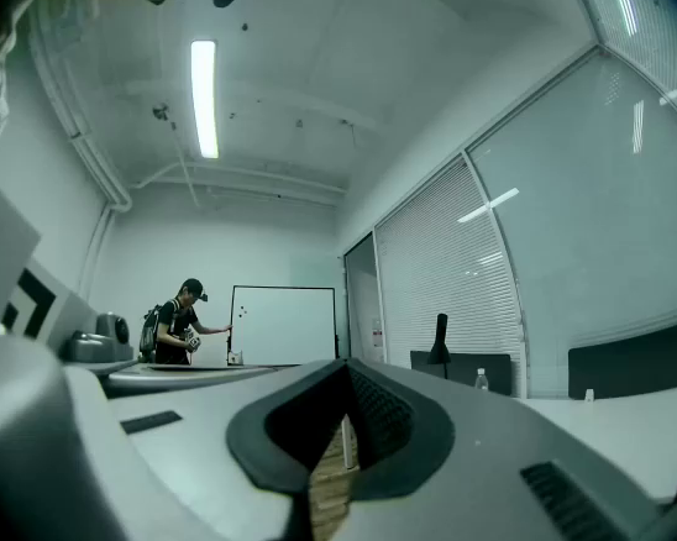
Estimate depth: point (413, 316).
~1.457 m
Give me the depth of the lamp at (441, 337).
~0.746 m
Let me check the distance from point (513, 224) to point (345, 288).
~2.195 m
